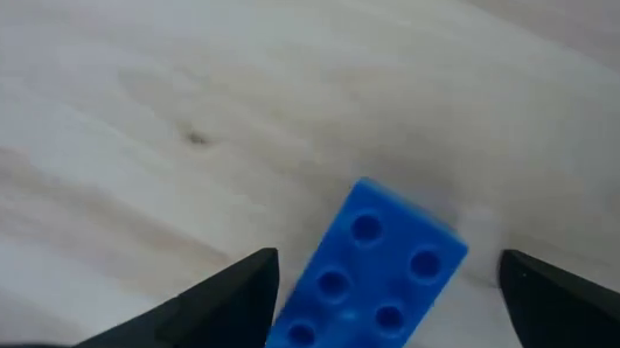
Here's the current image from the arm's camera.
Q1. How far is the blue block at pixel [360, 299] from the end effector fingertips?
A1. 20 mm

